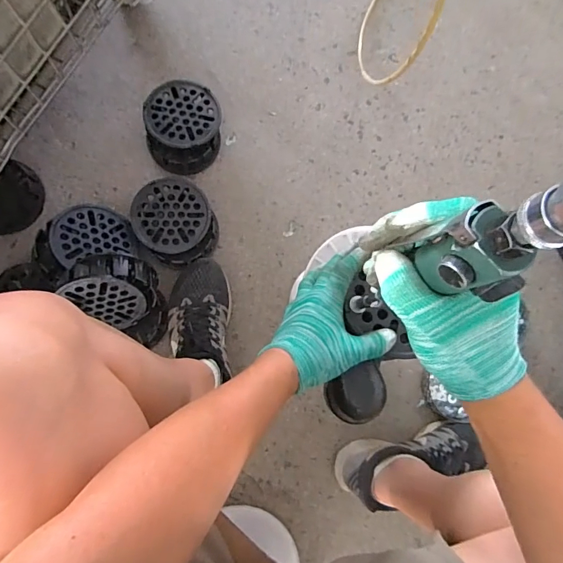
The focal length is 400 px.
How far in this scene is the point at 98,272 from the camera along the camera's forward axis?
0.588 meters

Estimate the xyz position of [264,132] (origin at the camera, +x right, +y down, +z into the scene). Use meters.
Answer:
(-0.033, -0.288, 0.779)

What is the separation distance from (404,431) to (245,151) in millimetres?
603

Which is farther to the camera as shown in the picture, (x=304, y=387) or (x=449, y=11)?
(x=449, y=11)

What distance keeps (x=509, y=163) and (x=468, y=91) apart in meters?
0.173

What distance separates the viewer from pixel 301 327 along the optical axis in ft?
1.401

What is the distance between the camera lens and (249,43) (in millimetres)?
798

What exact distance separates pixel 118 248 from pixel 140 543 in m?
0.541

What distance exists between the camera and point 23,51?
1.652 ft

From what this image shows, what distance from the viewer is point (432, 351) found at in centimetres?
26.2

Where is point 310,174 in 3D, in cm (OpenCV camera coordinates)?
(5.6, -20.9, 78.4)

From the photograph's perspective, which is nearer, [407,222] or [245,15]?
[407,222]

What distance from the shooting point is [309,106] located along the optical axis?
79.4cm

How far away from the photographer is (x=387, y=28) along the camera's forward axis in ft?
2.698

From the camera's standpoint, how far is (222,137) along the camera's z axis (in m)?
0.769

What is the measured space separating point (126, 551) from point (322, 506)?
0.585 m

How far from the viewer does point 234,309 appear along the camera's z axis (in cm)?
73.6

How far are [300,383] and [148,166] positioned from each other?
0.542 m

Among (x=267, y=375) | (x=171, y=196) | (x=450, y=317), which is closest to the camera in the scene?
(x=450, y=317)

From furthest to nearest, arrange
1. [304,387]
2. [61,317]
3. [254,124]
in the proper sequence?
[254,124], [304,387], [61,317]

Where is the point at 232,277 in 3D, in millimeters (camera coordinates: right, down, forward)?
(-90, -7, 743)

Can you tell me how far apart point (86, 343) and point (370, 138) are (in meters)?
0.686

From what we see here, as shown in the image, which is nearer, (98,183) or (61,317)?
(61,317)
